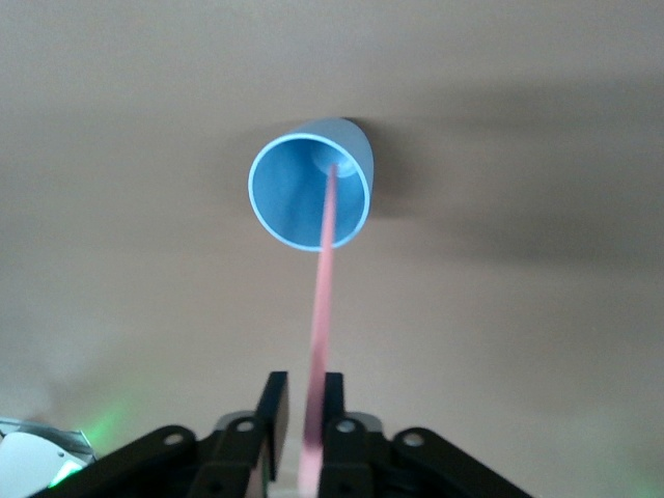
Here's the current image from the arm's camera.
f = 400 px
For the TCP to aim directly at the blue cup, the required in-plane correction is 0.023 metres to the left and 0.103 metres up.
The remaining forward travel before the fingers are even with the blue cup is 0.164 metres.
